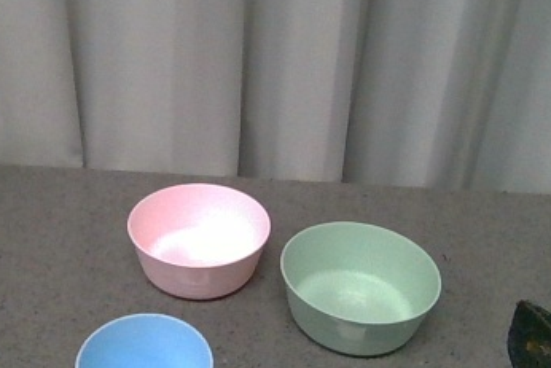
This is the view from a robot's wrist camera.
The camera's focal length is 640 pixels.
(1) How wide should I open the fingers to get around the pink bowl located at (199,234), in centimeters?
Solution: 11.2 cm
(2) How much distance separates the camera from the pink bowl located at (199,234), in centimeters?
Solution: 58.7 cm
